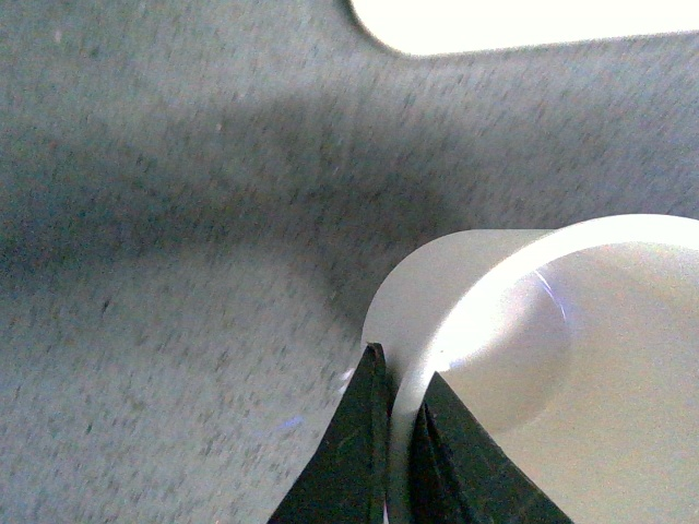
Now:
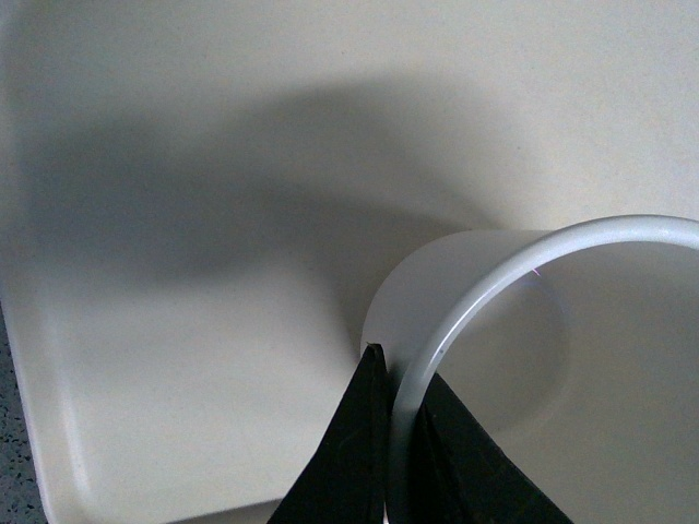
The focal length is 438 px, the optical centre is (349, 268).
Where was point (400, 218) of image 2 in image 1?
out of view
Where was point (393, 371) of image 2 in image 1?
on the gripper
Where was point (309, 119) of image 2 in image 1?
out of view
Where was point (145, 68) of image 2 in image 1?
out of view
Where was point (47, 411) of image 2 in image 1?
out of view
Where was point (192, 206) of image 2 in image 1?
out of view
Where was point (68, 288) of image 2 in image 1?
out of view
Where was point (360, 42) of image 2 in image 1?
out of view
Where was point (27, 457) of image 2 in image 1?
out of view
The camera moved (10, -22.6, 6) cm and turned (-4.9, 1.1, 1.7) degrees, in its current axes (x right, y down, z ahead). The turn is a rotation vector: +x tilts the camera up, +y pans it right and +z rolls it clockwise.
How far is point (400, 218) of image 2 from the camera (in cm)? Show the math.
Same point in image 1: out of view, so can't triangulate
Depth: about 15.7 cm
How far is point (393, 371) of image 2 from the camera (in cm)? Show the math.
Same point in image 1: it moves with the camera, so can't triangulate
Depth: about 8.4 cm
